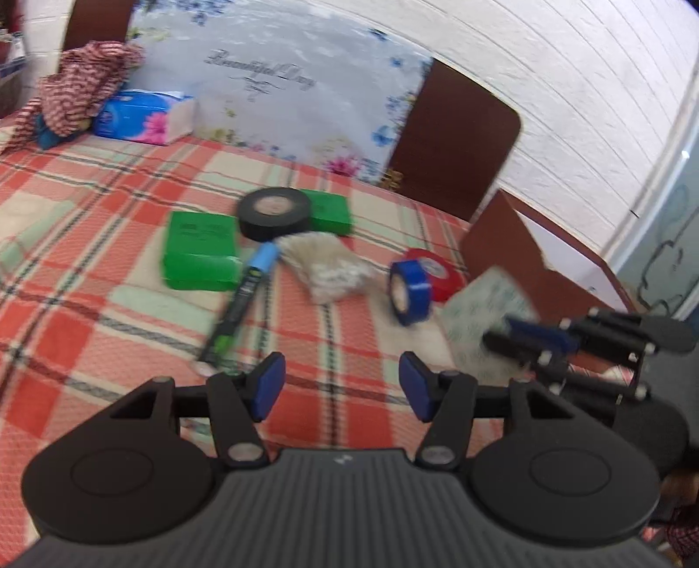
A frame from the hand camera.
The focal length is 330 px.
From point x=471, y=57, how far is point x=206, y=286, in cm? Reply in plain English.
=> A straight line from point x=471, y=57 to point x=206, y=286 would be 52.0 cm long.
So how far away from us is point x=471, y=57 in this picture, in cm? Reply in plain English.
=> Point x=471, y=57 lies at roughly 41.0 cm from the camera.
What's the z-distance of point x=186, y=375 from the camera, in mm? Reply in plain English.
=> The distance between the lens and point x=186, y=375 is 170 mm.
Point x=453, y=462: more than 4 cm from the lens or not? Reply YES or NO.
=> YES
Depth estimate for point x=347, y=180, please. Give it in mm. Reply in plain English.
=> The estimated depth of point x=347, y=180 from the camera is 482 mm.
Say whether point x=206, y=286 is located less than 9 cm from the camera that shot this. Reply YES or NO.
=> NO
